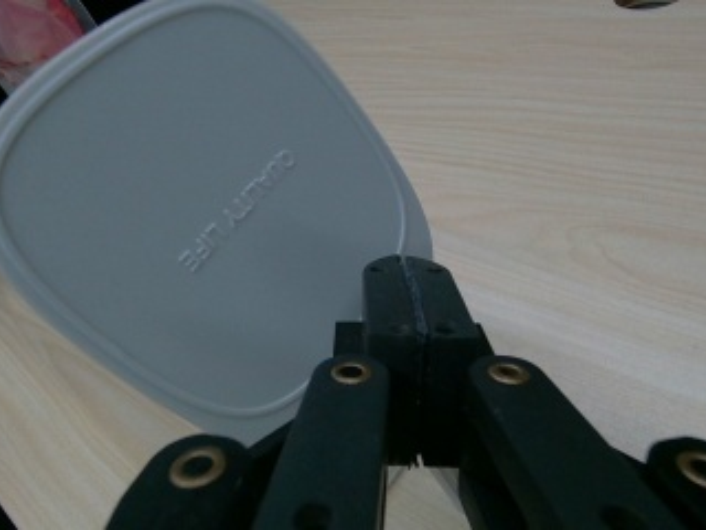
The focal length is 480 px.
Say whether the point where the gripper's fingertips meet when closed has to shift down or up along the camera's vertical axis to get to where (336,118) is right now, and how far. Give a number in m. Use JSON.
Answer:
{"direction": "up", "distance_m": 0.043}

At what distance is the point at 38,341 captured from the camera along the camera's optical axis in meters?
0.32

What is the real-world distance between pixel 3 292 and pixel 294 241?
351mm

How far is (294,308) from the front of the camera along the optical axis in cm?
12.7

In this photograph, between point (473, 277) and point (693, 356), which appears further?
point (473, 277)

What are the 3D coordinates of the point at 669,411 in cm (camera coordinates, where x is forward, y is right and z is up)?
(17.9, 12.1, -5.6)

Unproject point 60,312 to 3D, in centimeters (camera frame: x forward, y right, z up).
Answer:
(10.6, -6.4, -1.0)

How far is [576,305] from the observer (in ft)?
0.72

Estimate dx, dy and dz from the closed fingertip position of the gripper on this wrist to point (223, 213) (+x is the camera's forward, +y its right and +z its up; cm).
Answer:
(-0.9, -3.8, 1.8)

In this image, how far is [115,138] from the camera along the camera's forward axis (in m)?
0.09

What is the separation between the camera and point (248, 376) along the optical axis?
4.77 inches

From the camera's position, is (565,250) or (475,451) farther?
(565,250)

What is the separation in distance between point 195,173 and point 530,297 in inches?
7.09

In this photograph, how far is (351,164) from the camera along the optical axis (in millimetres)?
127

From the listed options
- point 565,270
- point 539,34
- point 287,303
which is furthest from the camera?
point 539,34

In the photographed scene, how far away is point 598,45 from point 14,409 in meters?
0.46

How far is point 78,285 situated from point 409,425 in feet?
0.25

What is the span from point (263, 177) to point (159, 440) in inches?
7.30

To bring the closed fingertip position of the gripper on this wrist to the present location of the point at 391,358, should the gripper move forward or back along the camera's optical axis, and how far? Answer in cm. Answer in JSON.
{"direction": "back", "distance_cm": 3.3}

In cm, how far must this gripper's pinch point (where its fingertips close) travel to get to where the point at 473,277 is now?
14.4

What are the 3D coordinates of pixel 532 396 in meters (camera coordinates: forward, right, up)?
(0.066, 0.025, -0.018)

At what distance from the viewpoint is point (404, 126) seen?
0.35 m

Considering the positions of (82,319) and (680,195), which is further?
(680,195)

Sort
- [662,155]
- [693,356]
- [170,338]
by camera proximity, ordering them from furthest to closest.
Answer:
[662,155]
[693,356]
[170,338]

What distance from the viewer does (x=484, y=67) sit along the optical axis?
369 millimetres

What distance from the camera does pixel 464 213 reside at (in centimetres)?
27.7
